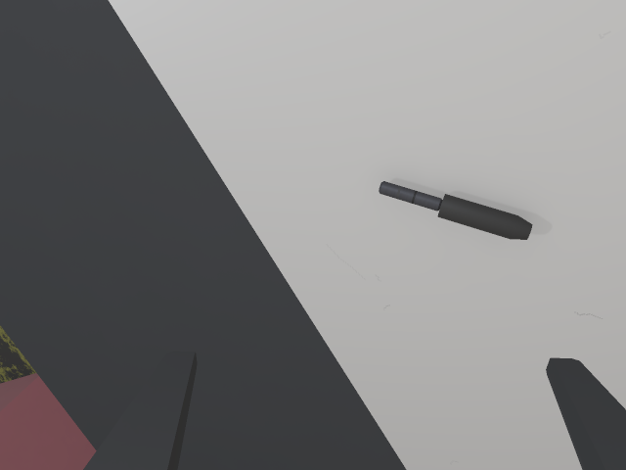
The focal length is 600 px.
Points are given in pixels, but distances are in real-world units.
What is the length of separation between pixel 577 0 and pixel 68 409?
1.471 feet

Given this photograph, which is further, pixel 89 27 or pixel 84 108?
pixel 84 108

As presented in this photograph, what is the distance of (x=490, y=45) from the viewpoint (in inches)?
9.75

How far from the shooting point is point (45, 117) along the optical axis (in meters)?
0.35

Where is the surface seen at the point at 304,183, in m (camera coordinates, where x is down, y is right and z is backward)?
(-0.026, -0.004, -0.308)

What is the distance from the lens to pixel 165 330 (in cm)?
39.6

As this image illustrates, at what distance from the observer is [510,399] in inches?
12.92

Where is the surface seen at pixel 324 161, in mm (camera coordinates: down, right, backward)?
(-37, 6, -298)

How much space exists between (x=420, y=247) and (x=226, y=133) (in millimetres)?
115

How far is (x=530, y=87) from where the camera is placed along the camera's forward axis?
0.25 m

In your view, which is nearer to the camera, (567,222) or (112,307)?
(567,222)

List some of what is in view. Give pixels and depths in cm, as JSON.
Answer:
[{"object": "plug", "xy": [464, 211], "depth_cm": 27.4}]

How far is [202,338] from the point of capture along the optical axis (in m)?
0.39

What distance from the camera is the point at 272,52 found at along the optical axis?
0.28 m

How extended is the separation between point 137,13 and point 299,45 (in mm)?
85

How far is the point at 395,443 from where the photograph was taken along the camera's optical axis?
373mm

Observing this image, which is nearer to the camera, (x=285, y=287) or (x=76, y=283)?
(x=285, y=287)

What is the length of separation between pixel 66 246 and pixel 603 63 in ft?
1.06
